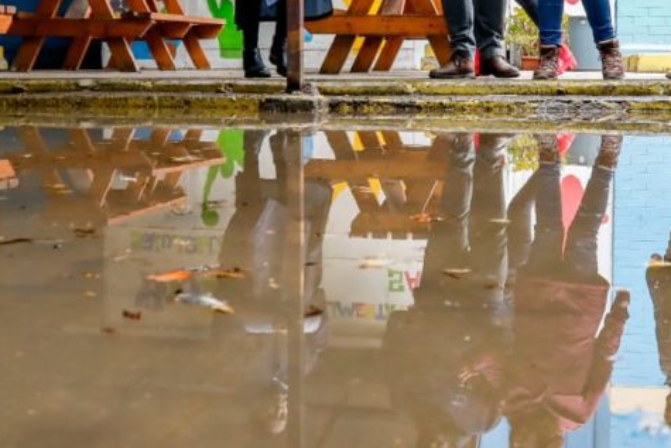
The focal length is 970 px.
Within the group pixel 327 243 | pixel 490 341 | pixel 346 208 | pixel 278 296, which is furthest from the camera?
pixel 346 208

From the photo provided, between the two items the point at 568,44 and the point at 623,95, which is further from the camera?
the point at 568,44

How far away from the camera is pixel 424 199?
91.0 inches

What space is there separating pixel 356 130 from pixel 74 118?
5.38 ft

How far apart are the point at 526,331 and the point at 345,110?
3609 mm

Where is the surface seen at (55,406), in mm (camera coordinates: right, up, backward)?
(-290, -187, -1047)

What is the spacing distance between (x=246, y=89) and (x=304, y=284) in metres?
3.34

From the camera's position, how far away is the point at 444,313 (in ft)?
4.46

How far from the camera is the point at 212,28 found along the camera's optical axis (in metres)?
9.00

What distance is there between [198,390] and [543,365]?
0.39 meters

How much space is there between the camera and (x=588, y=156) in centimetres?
314

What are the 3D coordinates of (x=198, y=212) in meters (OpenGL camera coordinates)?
(-0.30, 0.03, -2.15)

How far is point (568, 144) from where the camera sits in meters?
3.50

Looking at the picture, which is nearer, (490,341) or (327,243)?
(490,341)

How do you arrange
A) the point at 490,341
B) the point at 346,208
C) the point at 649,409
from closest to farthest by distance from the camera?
the point at 649,409, the point at 490,341, the point at 346,208

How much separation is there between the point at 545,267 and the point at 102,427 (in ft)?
2.81

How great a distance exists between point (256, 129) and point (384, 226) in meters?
2.25

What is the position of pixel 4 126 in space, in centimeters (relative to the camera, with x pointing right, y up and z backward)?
(-148, 44, -441)

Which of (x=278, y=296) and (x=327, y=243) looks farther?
(x=327, y=243)

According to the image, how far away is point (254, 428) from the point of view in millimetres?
977

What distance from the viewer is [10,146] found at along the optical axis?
140 inches

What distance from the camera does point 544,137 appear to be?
12.4ft

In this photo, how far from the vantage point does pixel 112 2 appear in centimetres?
1017
